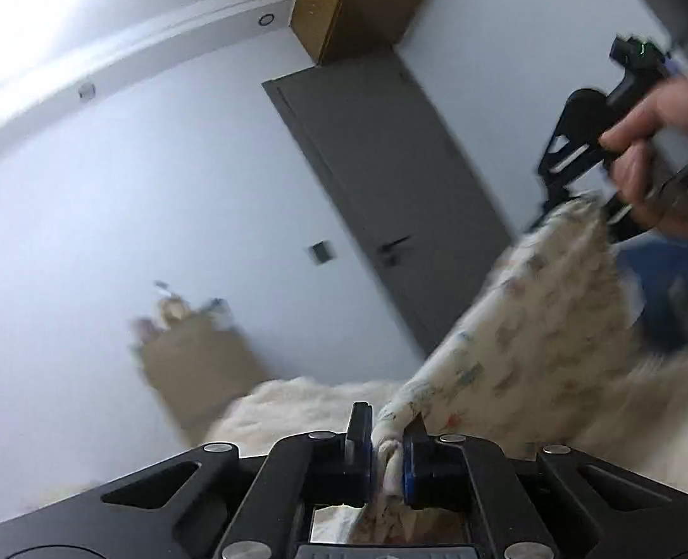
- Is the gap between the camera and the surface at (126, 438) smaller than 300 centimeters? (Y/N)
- Y
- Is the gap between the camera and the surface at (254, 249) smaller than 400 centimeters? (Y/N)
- Y
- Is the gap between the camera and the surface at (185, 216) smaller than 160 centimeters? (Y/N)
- N
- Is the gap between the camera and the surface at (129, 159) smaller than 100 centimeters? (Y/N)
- N
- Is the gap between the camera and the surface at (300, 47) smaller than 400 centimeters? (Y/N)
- Y
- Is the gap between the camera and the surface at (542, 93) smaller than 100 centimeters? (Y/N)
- N
